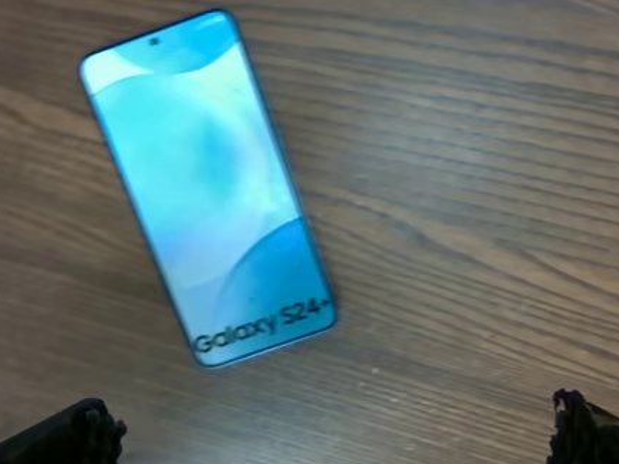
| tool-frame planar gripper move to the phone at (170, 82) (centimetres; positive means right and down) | (-7.6, -5.1) |
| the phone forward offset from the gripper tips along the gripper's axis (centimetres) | 15.3 |
